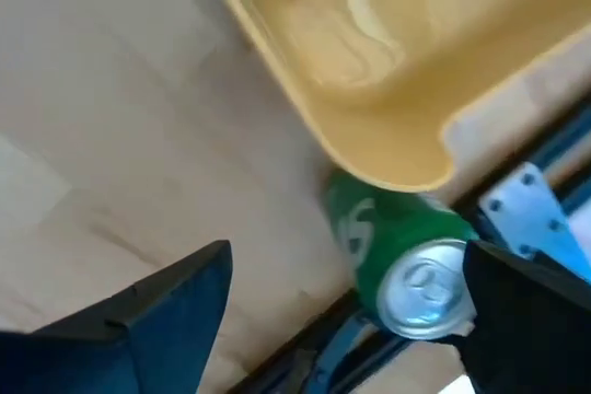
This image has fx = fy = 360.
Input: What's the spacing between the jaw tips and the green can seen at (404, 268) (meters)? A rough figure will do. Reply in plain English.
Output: Measured from the fingertips, the green can seen at (404, 268) is 0.06 m away.
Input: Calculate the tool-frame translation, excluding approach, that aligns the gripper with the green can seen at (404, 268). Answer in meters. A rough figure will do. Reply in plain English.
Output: To line the gripper up with the green can seen at (404, 268) in its own frame, it should move 0.03 m to the right and 0.03 m down.
